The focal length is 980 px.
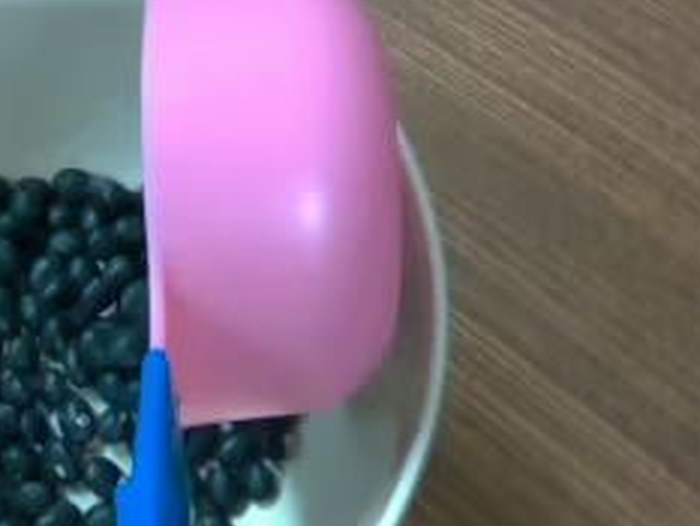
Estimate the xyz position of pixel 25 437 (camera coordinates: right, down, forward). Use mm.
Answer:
(-74, 40, 211)

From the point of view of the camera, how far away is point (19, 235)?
229mm

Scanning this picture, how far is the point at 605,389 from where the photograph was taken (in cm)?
27.0

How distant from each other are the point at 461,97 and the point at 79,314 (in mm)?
140

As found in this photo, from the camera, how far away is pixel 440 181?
29.4 cm

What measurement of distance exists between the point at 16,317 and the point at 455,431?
11.8 centimetres

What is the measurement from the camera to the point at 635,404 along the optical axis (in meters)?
0.269

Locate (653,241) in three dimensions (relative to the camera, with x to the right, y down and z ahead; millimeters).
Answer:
(82, -5, 288)

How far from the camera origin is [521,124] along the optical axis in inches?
11.89

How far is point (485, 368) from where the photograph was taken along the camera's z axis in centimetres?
27.1

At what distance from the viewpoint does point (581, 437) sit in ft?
0.867

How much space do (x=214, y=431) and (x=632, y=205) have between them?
14.2 centimetres

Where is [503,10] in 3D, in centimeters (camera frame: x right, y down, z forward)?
(4.5, -7.7, 31.9)

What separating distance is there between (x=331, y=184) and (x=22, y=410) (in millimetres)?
121

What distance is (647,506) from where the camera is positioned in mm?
258

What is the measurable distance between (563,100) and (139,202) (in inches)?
5.33

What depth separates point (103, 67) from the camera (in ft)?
0.721
